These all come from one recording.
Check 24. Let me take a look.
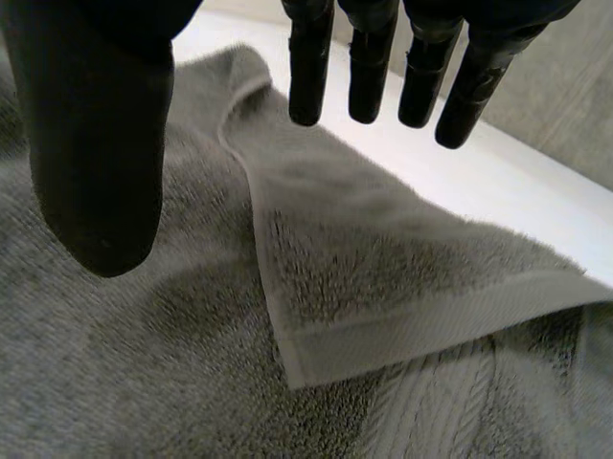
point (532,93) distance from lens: 592 mm
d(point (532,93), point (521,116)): 37 mm
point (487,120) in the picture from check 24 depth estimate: 647 mm
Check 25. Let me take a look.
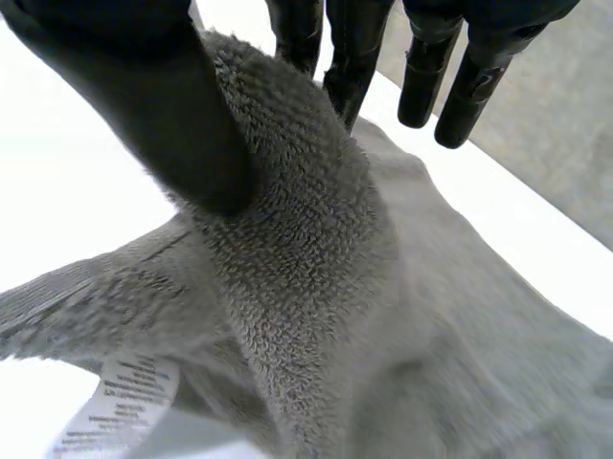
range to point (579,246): 526 mm
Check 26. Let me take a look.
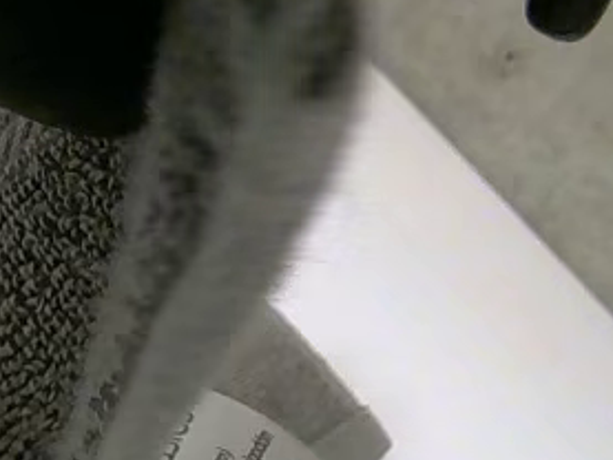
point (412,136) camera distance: 663 mm
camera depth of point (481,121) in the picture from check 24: 647 mm
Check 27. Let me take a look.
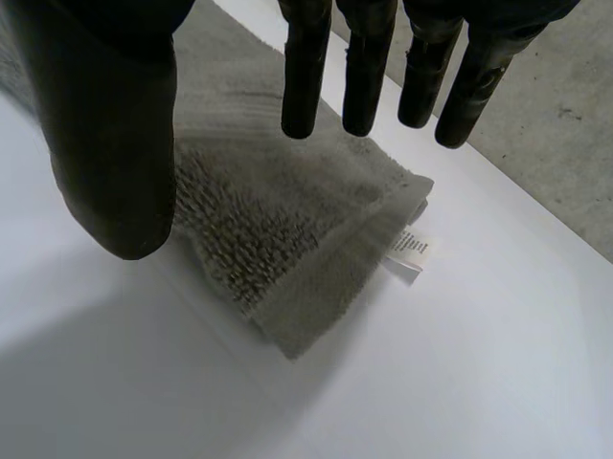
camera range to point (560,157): 515 mm
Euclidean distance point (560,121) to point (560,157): 48 mm
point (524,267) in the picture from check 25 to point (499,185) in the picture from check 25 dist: 192 mm
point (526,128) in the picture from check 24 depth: 607 mm
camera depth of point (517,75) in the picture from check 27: 511 mm
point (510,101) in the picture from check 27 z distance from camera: 525 mm
